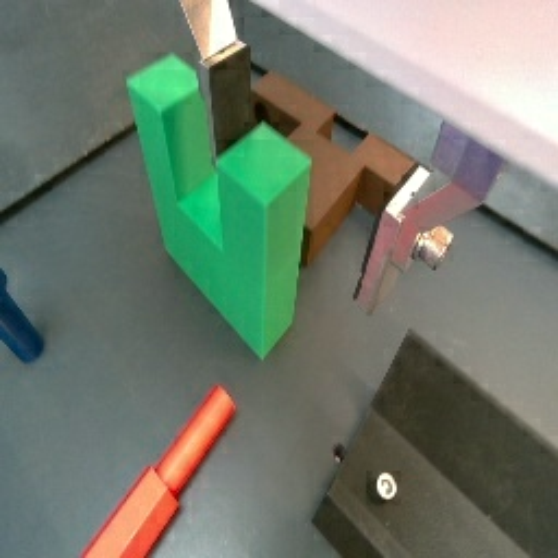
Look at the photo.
closer to camera: the spot at pixel column 240, row 378 or the spot at pixel column 487, row 277?
Answer: the spot at pixel column 240, row 378
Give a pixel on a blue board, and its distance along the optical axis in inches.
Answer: no blue board in this image
Where in the image do you see the red peg, and how far from the camera (in inches)?
Answer: column 175, row 469, 7in
How far do you reckon the spot at pixel column 232, row 469 is from the spot at pixel column 118, row 312 in inches? Roughly is fine.
Answer: 4in
